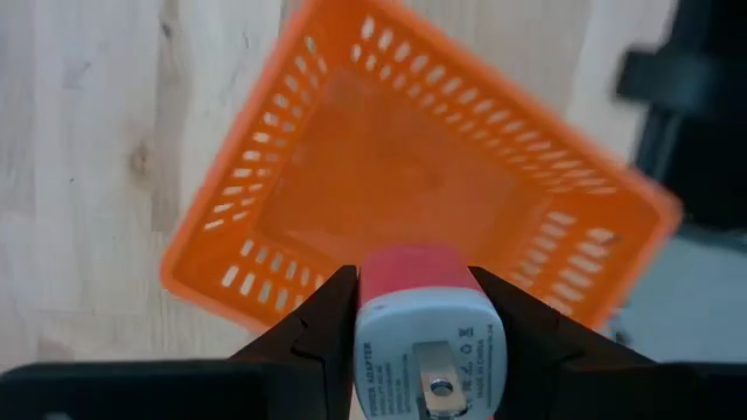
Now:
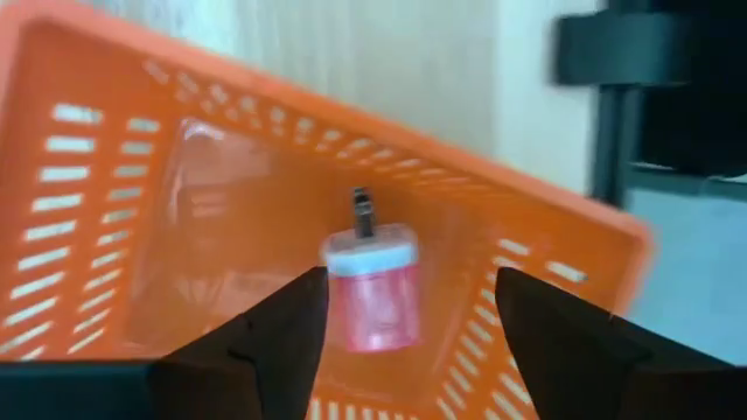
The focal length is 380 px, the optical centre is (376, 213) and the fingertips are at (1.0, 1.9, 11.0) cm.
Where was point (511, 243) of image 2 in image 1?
[560, 214]
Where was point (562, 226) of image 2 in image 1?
[603, 197]
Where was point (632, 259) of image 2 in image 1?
[655, 228]
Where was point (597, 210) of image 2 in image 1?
[634, 179]
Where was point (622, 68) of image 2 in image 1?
[671, 95]
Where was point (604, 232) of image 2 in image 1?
[636, 199]
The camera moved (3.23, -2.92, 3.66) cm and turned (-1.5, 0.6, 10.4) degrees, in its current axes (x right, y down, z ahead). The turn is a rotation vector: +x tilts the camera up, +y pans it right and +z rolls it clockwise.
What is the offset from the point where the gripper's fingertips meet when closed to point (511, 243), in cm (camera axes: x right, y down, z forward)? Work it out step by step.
Match in image 1: (560, 214)
Lens distortion: small
Without the rotation = (560, 214) rotated by (1.5, -0.6, -10.4) degrees = (552, 171)
Shift in y = 171 - 243 = -72 px
Pixels from centre = 171 - 213 = -42 px
Depth = (focal length * move down - pixels from centre * move ahead) / shift = (380 * (-2.92) - (-42) * 3.66) / (-72) = (-1109.6 - (-153.72)) / (-72) = -955.88 / (-72) = 13.3 cm
Right of the camera = (x - centre x) * depth / focal length = (511 - 376) * 13.3 / 380 = 4.7 cm
Down from the camera = (y - centre y) * depth / focal length = (243 - 213) * 13.3 / 380 = 1.1 cm
Offset = (right, down, depth) - fingertips = (4.7, 1.1, 13.3) - (1.0, 1.9, 11.0) = (3.7, -0.8, 2.3) cm
Would the fingertips close on that exact spot? no
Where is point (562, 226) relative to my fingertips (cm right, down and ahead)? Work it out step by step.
Match in image 1: (603, 197)
Lens distortion: small
Without the rotation = (603, 197) rotated by (1.5, -0.6, -10.4) degrees = (591, 147)
Shift in y = 147 - 226 = -79 px
Pixels from centre = 147 - 213 = -66 px
Depth = (focal length * move down - pixels from centre * move ahead) / shift = (380 * (-2.92) - (-66) * 3.66) / (-79) = (-1109.6 - (-241.56)) / (-79) = -868.04 / (-79) = 11.0 cm
Right of the camera = (x - centre x) * depth / focal length = (562 - 376) * 11.0 / 380 = 5.4 cm
Down from the camera = (y - centre y) * depth / focal length = (226 - 213) * 11.0 / 380 = 0.4 cm
Offset = (right, down, depth) - fingertips = (5.4, 0.4, 11.0) - (1.0, 1.9, 11.0) = (4.4, -1.5, 0.0) cm
Would the fingertips close on that exact spot? maybe
